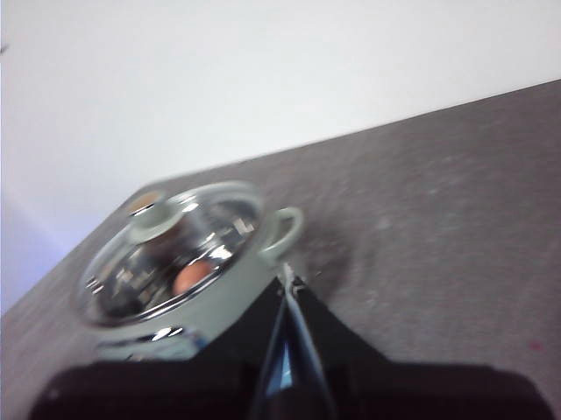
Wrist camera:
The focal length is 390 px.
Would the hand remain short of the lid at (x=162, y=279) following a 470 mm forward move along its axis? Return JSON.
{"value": false}

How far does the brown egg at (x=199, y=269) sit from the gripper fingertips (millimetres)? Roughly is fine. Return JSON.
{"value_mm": 364}

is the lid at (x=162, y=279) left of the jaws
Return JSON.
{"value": true}

